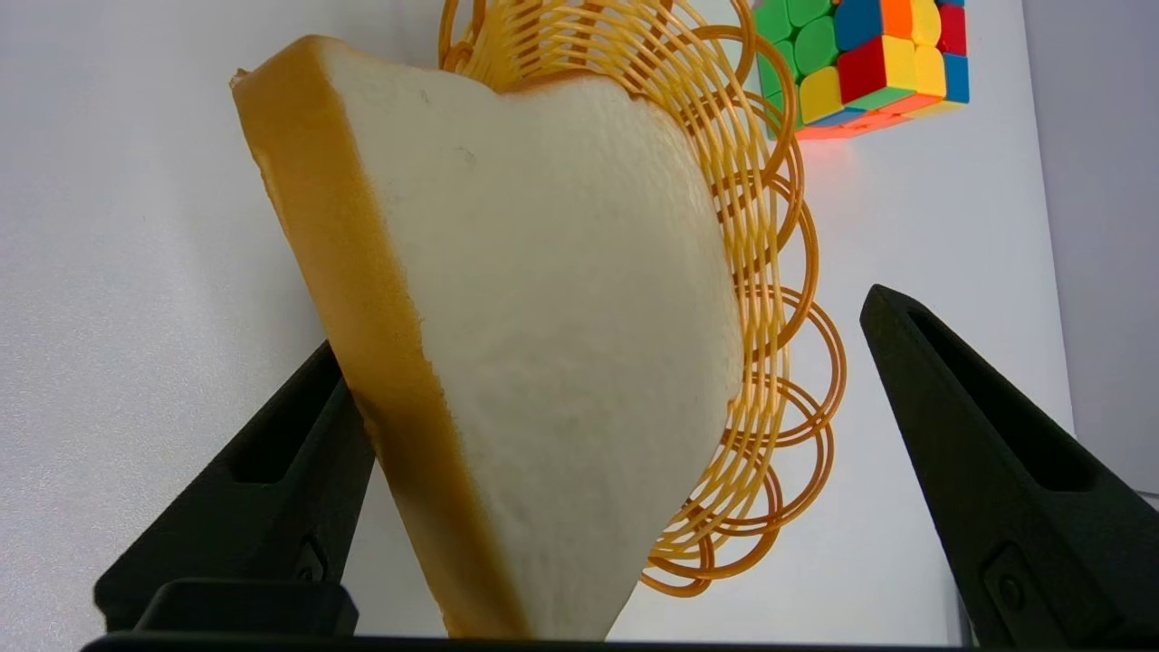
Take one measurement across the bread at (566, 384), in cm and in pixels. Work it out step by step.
Real span ≈ 10.5 cm
Opposite edges: (439, 71), (642, 568)
Span in the image = sqrt((642 - 439)^2 + (568 - 71)^2) = 537 px
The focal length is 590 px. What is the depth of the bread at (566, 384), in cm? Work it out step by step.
Distance from the camera = focal length * real span / span in the image = 590 * 10.5 / 537 = 11.5 cm
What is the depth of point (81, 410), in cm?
13.7
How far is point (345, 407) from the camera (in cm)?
9.1
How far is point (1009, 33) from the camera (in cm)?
36.8
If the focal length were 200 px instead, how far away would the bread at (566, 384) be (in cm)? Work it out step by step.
Distance from the camera = focal length * real span / span in the image = 200 * 10.5 / 537 = 3.9 cm
